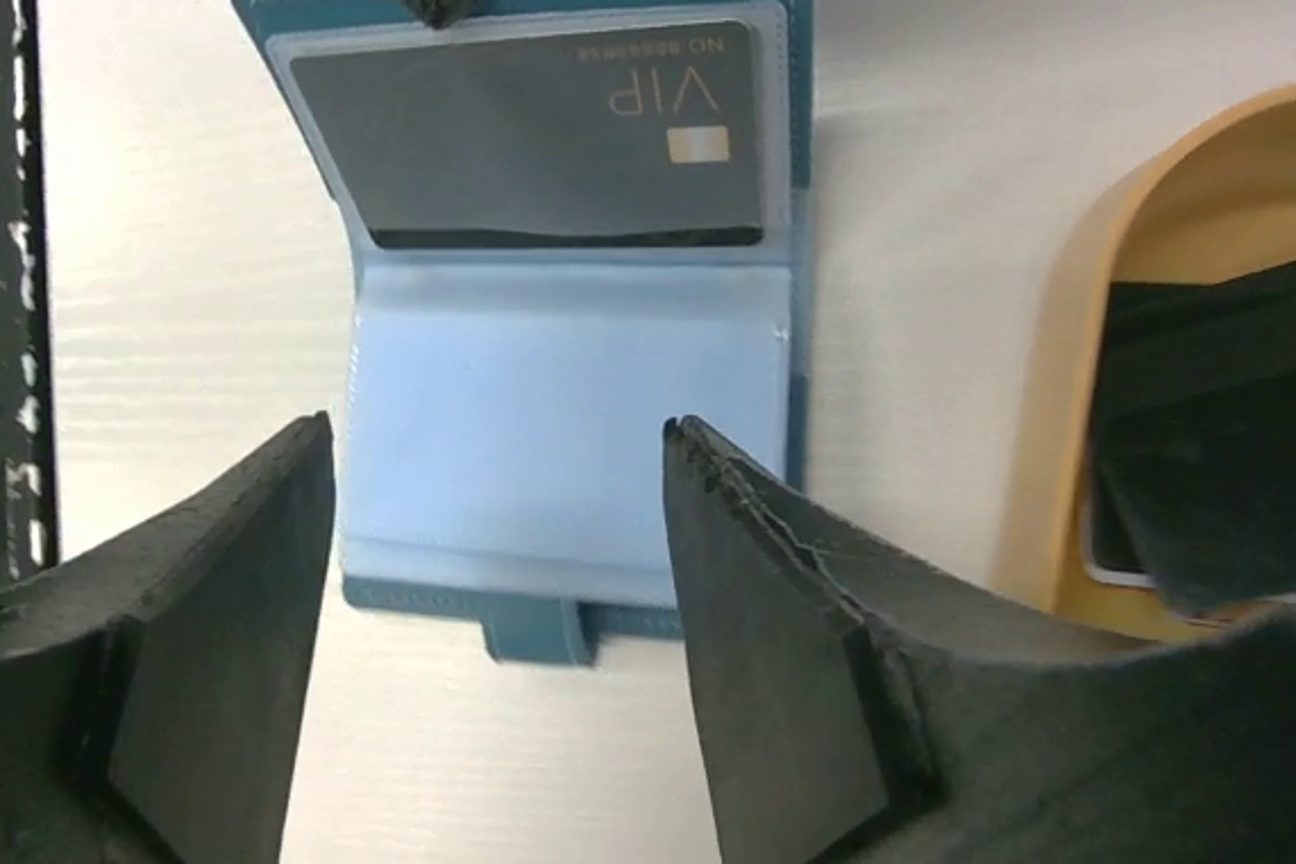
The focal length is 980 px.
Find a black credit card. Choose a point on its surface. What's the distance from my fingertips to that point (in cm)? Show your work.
Where the fingertips would meet: pixel (495, 434), depth ~ 15.0 cm
Black credit card: pixel (568, 139), depth ~ 18.4 cm
Ahead = object depth - fingertip depth = 18.4 - 15.0 = 3.4 cm
Right of the fingertips ~ 1.3 cm
Down from the fingertips ~ -5.1 cm
Total distance = sqrt(ahead**2 + right**2 + down**2) = sqrt(3.4**2 + 1.3**2 + (-5.1)**2) = 6.3 cm
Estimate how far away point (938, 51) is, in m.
0.202
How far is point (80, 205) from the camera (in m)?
0.260
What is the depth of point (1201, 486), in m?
0.169
